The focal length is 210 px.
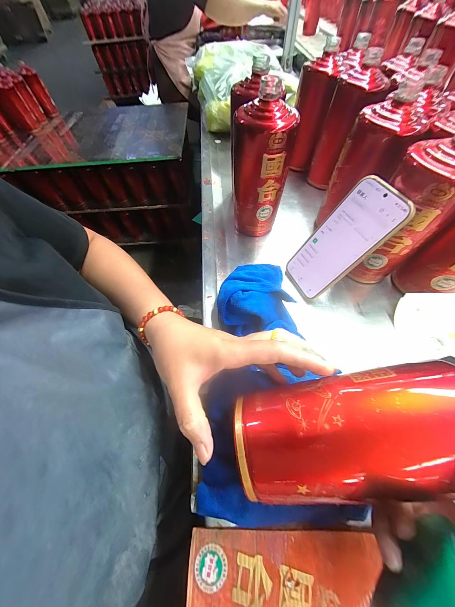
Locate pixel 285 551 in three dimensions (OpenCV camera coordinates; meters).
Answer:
(0.050, 0.215, 0.182)

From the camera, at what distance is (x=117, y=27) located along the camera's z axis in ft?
5.013

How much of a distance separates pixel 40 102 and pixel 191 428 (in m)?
1.523

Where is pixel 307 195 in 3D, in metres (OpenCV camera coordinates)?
(0.173, -0.232, 0.454)

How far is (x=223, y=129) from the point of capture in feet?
1.842

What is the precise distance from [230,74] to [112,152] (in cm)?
60.7

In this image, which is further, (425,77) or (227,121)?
(227,121)

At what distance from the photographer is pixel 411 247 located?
0.257m

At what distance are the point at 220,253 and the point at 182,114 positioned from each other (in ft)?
3.804

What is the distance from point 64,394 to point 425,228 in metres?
0.375

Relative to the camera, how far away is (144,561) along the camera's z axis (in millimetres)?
183

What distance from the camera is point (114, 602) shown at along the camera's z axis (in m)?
0.162

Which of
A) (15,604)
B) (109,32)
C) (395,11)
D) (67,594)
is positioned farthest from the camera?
(109,32)

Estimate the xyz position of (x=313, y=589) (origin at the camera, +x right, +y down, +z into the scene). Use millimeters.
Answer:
(70, 232, 171)

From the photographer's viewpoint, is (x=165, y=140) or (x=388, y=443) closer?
(x=388, y=443)

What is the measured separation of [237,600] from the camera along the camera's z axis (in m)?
0.169

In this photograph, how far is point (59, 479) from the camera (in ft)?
0.459

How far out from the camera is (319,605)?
16.6cm

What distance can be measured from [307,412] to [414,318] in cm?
26.4

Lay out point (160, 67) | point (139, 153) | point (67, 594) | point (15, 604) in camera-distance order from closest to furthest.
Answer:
point (15, 604) < point (67, 594) < point (139, 153) < point (160, 67)

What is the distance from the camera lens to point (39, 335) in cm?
15.4

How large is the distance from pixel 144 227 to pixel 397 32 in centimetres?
111.8

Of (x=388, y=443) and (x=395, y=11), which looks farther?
(x=395, y=11)
